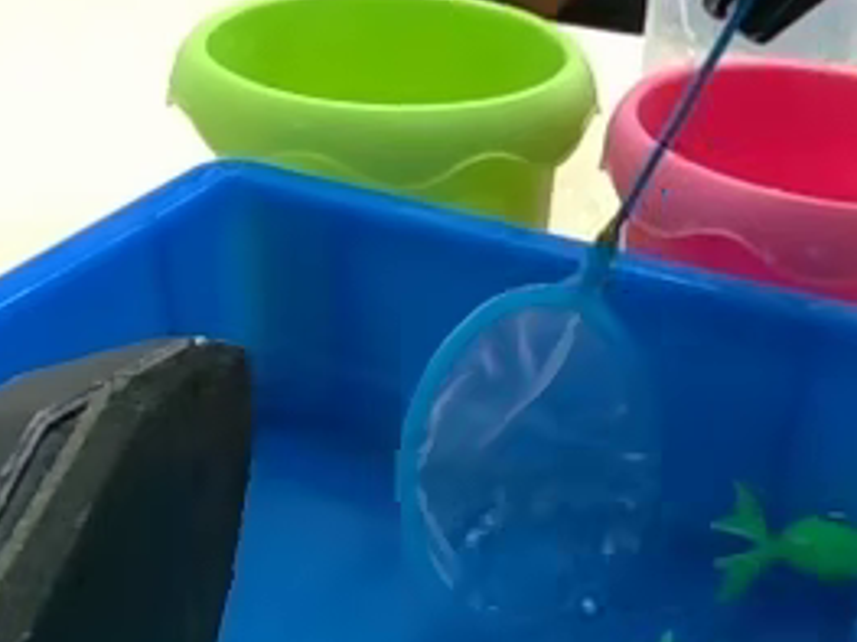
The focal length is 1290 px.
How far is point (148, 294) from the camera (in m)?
0.293
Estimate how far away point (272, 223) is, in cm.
30.9
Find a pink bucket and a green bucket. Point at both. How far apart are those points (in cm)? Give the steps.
Pink bucket: at (799, 203), depth ~ 28.8 cm
Green bucket: at (431, 60), depth ~ 40.3 cm
Difference across the image ~ 11.9 cm
Depth difference = 40.3 - 28.8 = 11.5 cm
Distance = sqrt(difference across the image**2 + depth difference**2) = sqrt(11.9**2 + 11.5**2) = 16.5 cm
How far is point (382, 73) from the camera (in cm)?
40.7
